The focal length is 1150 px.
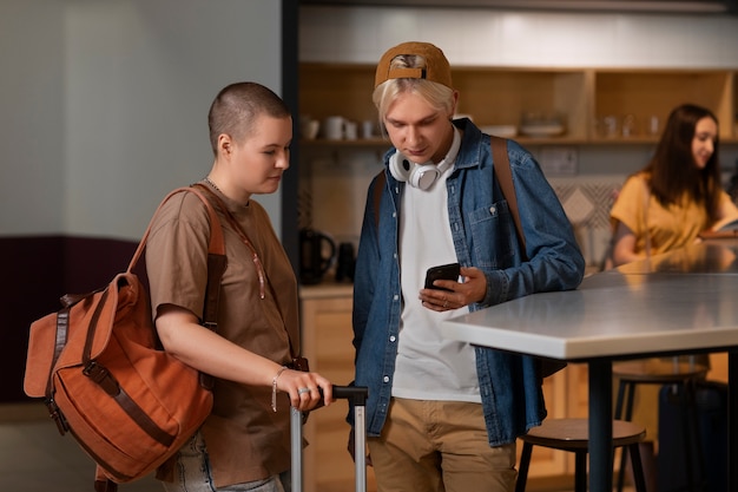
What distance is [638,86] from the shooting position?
648cm

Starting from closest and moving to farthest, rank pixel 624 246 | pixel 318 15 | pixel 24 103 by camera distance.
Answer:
1. pixel 624 246
2. pixel 318 15
3. pixel 24 103

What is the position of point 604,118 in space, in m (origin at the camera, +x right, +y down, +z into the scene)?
(1.30, -0.70, 6.34)

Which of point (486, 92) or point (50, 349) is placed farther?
point (486, 92)

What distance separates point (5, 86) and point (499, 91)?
10.6 feet

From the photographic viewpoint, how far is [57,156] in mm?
7426

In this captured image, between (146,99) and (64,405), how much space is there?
416 cm

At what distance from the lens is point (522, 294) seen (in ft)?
7.56

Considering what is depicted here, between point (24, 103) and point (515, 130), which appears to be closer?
point (515, 130)

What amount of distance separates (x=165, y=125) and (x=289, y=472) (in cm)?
371

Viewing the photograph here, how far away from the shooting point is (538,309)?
82.3 inches

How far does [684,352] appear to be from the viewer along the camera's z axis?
6.08ft

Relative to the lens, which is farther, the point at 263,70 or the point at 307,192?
the point at 307,192

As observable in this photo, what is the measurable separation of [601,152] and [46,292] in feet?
11.9

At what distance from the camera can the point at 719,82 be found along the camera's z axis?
6.37 meters

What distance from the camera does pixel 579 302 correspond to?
221cm

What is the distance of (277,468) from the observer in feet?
7.18

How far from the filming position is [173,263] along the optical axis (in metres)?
2.03

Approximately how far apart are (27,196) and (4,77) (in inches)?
30.5

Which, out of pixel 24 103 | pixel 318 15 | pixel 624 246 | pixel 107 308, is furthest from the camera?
pixel 24 103

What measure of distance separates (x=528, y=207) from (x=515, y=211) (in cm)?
4

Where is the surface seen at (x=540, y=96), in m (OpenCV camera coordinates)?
(0.95, -0.83, 6.32)

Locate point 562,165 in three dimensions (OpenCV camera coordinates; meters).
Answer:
(1.08, -0.45, 6.38)
